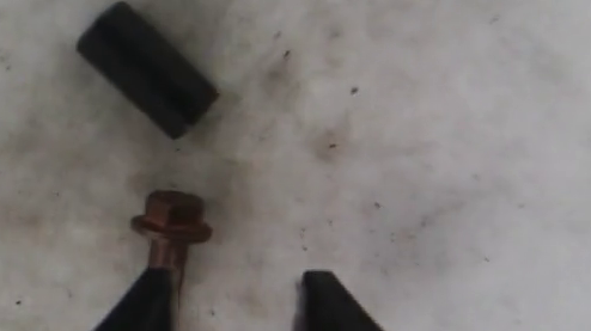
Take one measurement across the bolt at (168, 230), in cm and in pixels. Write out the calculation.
Real span ~ 1.9 cm
Opposite edges: (150, 254), (194, 196)
Apparent span = sqrt((194 - 150)**2 + (254 - 196)**2) = 73 px
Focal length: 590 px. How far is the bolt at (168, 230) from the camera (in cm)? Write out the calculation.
Depth = focal length * real span / apparent span = 590 * 1.9 / 73 = 15.4 cm
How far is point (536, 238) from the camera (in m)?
0.17
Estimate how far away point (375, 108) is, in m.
0.17
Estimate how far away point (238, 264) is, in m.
0.16
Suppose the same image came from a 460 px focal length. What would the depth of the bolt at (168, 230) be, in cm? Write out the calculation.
Depth = focal length * real span / apparent span = 460 * 1.9 / 73 = 12.0 cm
